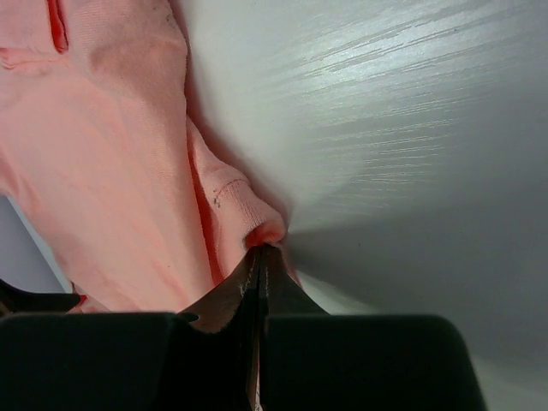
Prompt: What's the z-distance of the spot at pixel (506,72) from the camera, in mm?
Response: Its depth is about 67 millimetres.

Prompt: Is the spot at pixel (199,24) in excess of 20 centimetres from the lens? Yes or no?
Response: No

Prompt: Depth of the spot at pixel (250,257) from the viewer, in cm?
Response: Roughly 12.6 centimetres from the viewpoint.

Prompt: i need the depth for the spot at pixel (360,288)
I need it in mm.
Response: Roughly 124 millimetres from the viewpoint.

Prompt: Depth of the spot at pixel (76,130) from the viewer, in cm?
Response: 22.2 centimetres or so.

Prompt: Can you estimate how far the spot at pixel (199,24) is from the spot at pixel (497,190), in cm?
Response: Approximately 10.5 centimetres.

